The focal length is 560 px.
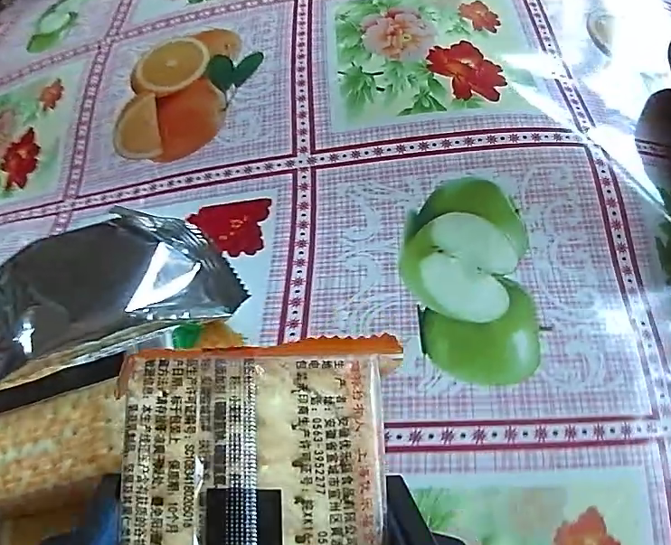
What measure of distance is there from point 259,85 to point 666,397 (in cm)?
22.3

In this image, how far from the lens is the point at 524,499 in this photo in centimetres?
14.1

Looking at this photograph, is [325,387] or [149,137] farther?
[149,137]

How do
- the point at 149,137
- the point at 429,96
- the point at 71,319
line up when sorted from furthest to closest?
the point at 149,137 > the point at 429,96 > the point at 71,319

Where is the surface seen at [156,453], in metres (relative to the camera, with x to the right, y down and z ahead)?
(-0.035, 0.035, 0.101)

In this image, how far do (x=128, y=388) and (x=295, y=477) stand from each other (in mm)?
40

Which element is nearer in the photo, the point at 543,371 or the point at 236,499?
the point at 236,499

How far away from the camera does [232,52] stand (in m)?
0.28

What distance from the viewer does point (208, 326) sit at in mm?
193

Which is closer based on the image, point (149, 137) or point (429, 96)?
point (429, 96)

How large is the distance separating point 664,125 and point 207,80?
22.6cm

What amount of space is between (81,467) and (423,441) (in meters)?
0.10

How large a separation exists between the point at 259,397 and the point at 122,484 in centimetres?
3.3

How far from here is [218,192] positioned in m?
0.24

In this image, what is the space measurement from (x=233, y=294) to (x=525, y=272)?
10.6 cm

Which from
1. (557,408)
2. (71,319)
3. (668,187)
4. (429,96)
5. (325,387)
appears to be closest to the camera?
(325,387)

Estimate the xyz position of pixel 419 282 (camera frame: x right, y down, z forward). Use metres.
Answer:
(0.030, 0.003, 0.196)

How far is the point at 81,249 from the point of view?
0.665ft

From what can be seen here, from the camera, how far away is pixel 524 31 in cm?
25.8

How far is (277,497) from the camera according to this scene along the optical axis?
0.323ft

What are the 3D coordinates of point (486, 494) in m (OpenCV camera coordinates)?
(0.044, 0.060, 0.143)

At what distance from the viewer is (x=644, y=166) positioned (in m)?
0.21

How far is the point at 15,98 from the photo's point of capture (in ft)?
1.05
